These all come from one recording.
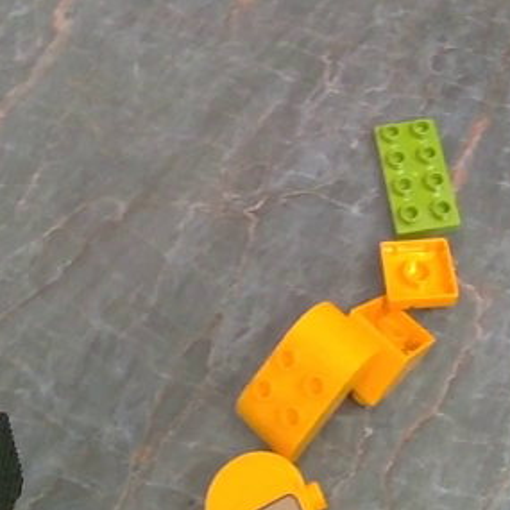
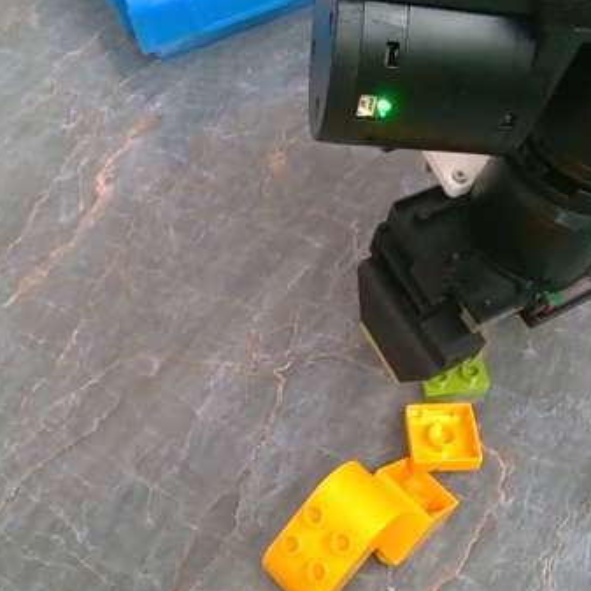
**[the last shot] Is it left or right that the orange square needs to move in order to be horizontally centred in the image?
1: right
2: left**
2

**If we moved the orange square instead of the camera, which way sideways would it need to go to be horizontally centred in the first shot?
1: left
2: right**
1

